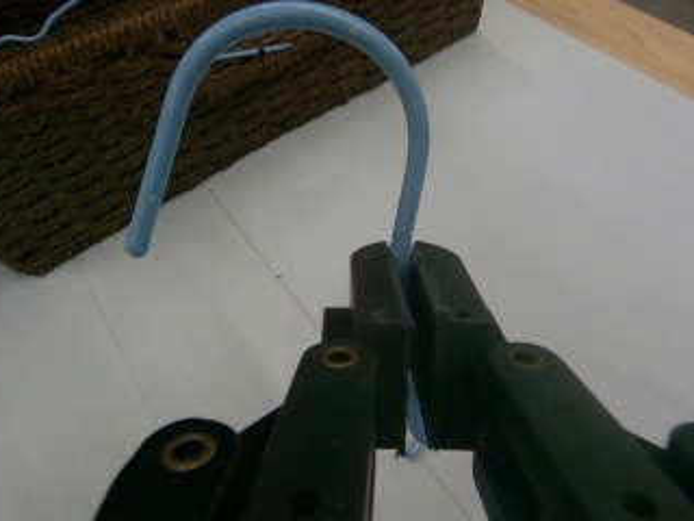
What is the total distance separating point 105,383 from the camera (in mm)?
248

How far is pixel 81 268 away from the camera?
287mm

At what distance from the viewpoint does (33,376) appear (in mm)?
253

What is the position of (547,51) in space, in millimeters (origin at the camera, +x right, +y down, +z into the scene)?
(153, -159, 354)

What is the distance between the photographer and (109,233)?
0.29 m

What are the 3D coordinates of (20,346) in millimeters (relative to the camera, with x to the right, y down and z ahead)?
(-181, 48, 264)

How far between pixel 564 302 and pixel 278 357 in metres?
0.15

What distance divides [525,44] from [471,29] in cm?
4.3

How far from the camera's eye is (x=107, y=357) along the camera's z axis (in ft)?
0.84

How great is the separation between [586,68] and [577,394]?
0.35 metres

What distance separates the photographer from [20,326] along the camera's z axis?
0.27 m

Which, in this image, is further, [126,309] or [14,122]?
[126,309]

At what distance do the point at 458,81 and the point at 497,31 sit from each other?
0.07 m

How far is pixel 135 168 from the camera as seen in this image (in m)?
0.28

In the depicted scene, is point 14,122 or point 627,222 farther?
point 627,222

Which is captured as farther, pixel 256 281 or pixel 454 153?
pixel 454 153

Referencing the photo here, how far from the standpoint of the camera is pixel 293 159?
31.8 cm

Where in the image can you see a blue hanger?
(417, 133)
